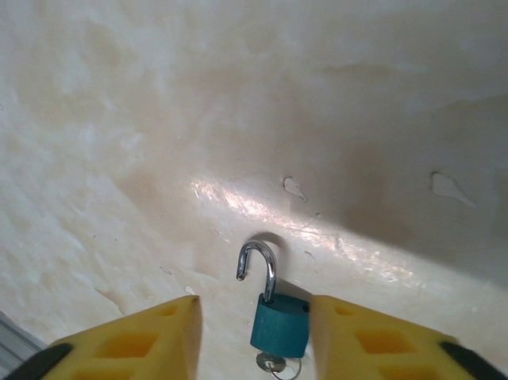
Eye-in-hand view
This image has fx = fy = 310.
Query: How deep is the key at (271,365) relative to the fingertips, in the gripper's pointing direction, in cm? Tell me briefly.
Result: Approx. 2.7 cm.
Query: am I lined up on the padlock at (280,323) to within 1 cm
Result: No.
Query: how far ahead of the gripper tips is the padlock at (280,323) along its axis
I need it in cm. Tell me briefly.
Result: About 2.4 cm along the axis.
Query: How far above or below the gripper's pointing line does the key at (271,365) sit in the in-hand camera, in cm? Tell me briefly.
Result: A correction of 6.3 cm down.
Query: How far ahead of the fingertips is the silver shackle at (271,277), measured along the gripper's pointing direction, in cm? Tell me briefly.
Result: 3.2 cm more.
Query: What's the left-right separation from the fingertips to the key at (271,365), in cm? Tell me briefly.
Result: 0.8 cm to the right or so.
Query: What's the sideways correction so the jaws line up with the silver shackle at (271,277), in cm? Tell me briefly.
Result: Should be 0.7 cm to the right.
